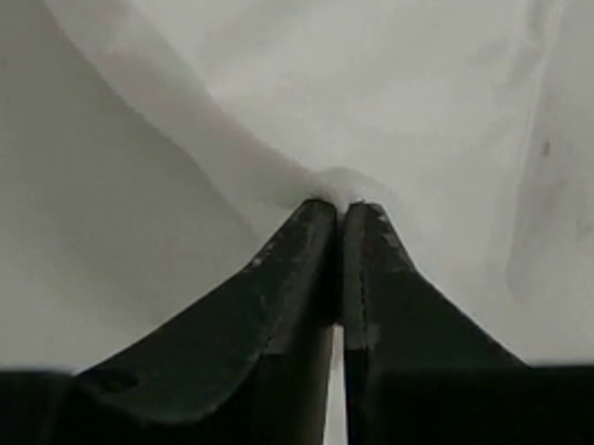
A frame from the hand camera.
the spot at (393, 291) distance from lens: 101 millimetres
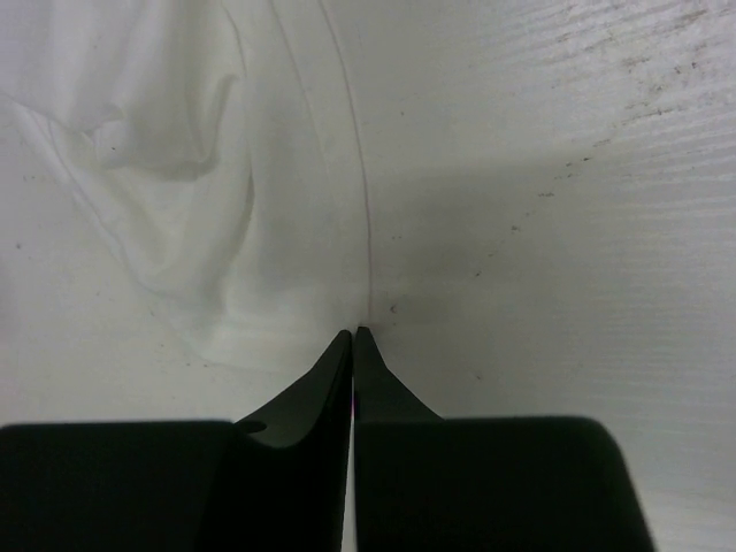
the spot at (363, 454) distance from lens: 33 millimetres
